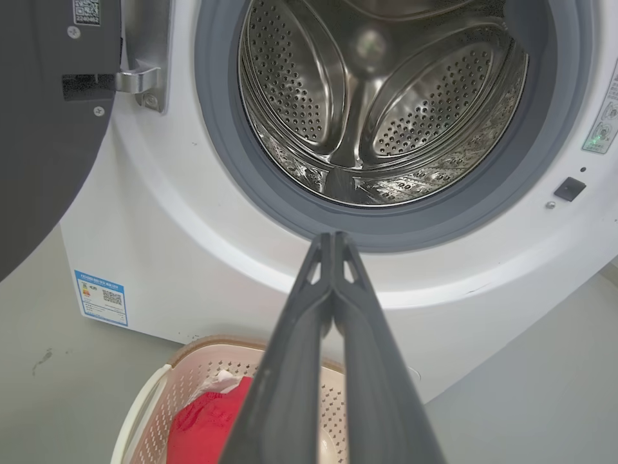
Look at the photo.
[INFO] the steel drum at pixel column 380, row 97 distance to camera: 643 millimeters
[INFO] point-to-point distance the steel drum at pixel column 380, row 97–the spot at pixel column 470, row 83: 183 millimeters
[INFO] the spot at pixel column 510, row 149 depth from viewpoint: 310 millimeters
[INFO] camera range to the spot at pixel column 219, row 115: 308 millimeters
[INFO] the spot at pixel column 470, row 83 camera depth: 603 millimeters
